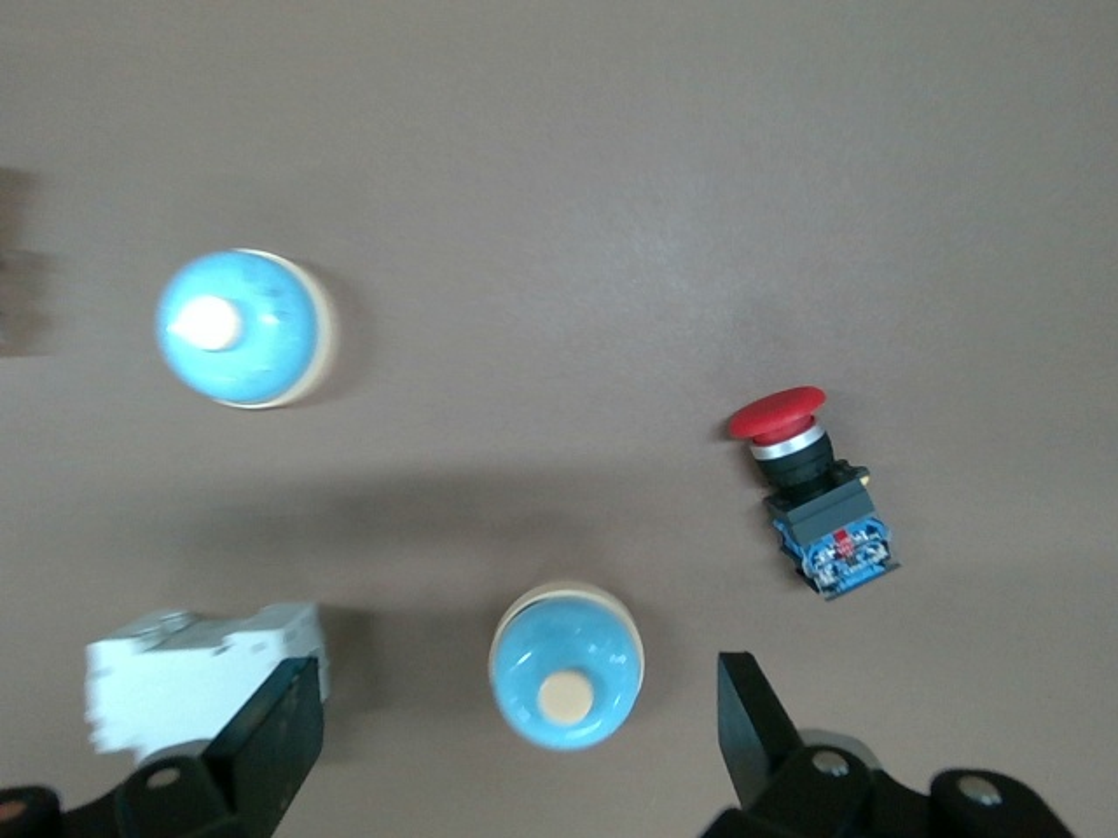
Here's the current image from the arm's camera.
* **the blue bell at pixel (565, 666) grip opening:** 0.061m
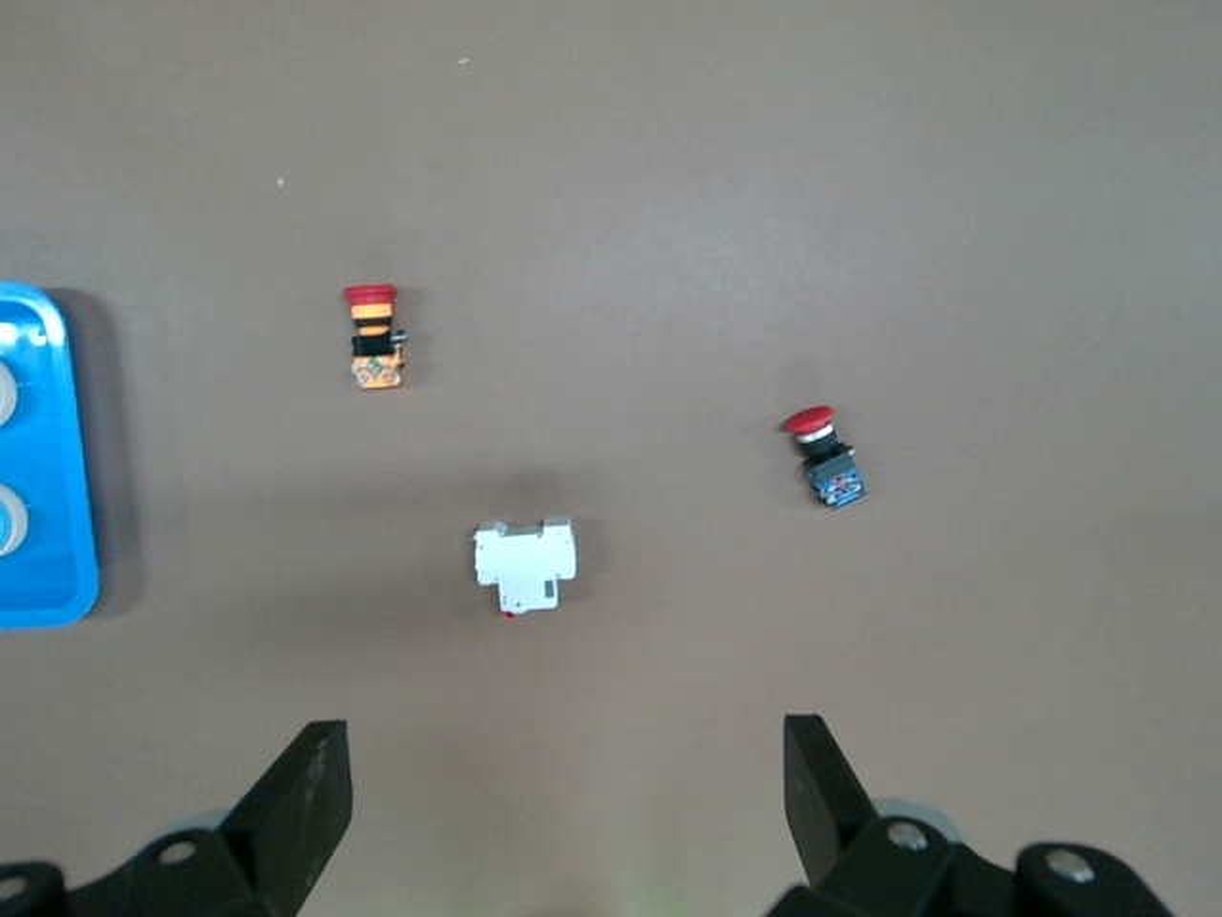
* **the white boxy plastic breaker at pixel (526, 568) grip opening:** 0.078m
